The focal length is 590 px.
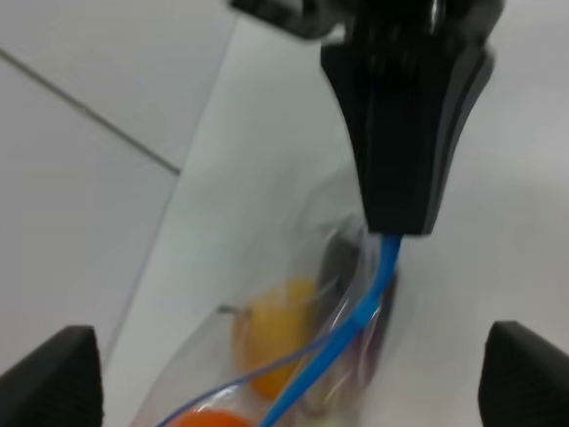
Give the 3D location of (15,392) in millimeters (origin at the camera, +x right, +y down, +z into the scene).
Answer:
(-42, 28, 93)

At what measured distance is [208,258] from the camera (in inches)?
18.59

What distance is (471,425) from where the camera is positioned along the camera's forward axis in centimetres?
28.4

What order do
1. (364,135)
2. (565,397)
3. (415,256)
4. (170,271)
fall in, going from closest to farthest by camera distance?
(565,397), (364,135), (415,256), (170,271)

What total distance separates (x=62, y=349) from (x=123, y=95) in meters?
0.47

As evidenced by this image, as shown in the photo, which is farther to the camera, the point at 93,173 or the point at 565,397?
the point at 93,173

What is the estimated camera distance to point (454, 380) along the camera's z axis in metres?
0.30

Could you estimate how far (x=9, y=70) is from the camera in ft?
1.58

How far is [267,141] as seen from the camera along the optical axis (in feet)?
1.60

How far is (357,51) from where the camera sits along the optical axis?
237mm

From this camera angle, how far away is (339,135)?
1.452ft

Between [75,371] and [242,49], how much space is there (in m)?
0.50

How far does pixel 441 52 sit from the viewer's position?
0.747ft

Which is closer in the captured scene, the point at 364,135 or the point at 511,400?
the point at 511,400

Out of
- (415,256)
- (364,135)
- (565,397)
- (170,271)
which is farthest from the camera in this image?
(170,271)

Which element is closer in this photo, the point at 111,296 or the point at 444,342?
the point at 444,342

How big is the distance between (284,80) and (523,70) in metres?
0.21

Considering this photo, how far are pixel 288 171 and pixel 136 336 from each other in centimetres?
18.4

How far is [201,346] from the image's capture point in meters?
0.44

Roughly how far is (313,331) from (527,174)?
0.497ft

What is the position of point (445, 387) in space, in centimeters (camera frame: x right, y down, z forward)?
(8.1, 8.7, 30.0)

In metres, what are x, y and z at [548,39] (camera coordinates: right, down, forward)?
(0.154, -0.101, 0.353)

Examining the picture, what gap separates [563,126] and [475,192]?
5.7cm
